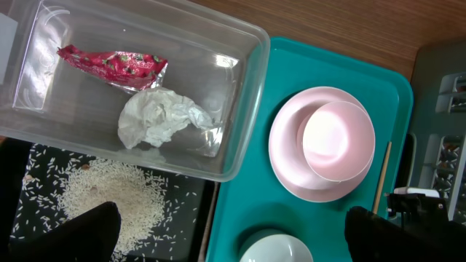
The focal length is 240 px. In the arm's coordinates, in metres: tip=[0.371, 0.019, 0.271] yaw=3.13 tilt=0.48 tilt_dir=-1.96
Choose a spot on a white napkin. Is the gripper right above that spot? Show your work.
White napkin: pixel (159, 112)
Spot straight below the gripper: (199, 150)
Gap right in the picture ≈ -0.055 m
Gap up in the picture ≈ 0.053 m
Picture right, in the arm's axes = (cos(yaw), sin(yaw)) = (cos(3.13), sin(3.13)) = (-1.000, 0.012)
Picture up, in the arm's axes = (-sin(yaw), cos(yaw)) = (-0.012, -1.000)
Move = gap right × picture right + gap up × picture up = -0.055 × (-1.000, 0.012) + 0.053 × (-0.012, -1.000) = (0.054, -0.054) m
Target = tip + move = (0.371, 0.019) + (0.054, -0.054) = (0.425, -0.035) m
Length of the move = √(0.054² + (-0.054)²) = 0.076 m
Lined up (within 0.02 m)? 0.076 ≥ 0.02, so no
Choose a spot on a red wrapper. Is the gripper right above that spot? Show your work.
Red wrapper: pixel (129, 70)
Spot straight below the gripper: (199, 150)
Gap right in the picture ≈ -0.096 m
Gap up in the picture ≈ 0.111 m
Picture right, in the arm's axes = (cos(yaw), sin(yaw)) = (cos(3.13), sin(3.13)) = (-1.000, 0.012)
Picture up, in the arm's axes = (-sin(yaw), cos(yaw)) = (-0.012, -1.000)
Move = gap right × picture right + gap up × picture up = -0.096 × (-1.000, 0.012) + 0.111 × (-0.012, -1.000) = (0.095, -0.112) m
Target = tip + move = (0.371, 0.019) + (0.095, -0.112) = (0.466, -0.093) m
Length of the move = √(0.095² + (-0.112)²) = 0.147 m
Lined up (within 0.02 m)? 0.147 ≥ 0.02, so no
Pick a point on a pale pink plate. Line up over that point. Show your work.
Pale pink plate: pixel (290, 167)
Spot straight below the gripper: (199, 150)
Gap right in the picture ≈ 0.145 m
Gap up in the picture ≈ -0.028 m
Picture right, in the arm's axes = (cos(yaw), sin(yaw)) = (cos(3.13), sin(3.13)) = (-1.000, 0.012)
Picture up, in the arm's axes = (-sin(yaw), cos(yaw)) = (-0.012, -1.000)
Move = gap right × picture right + gap up × picture up = 0.145 × (-1.000, 0.012) + (-0.028) × (-0.012, -1.000) = (-0.145, 0.030) m
Target = tip + move = (0.371, 0.019) + (-0.145, 0.030) = (0.226, 0.049) m
Length of the move = √((-0.145)² + 0.030²) = 0.148 m
Lined up to begin with (within 0.02 m)? 0.148 ≥ 0.02, so no
